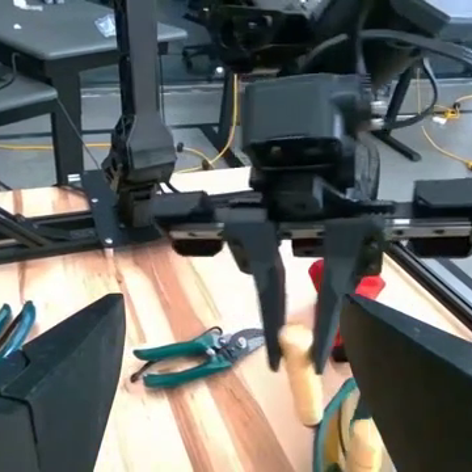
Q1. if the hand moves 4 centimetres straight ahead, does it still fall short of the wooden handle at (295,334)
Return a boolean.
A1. True

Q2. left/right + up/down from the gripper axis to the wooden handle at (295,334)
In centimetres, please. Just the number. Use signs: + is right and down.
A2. 3.6, 6.5

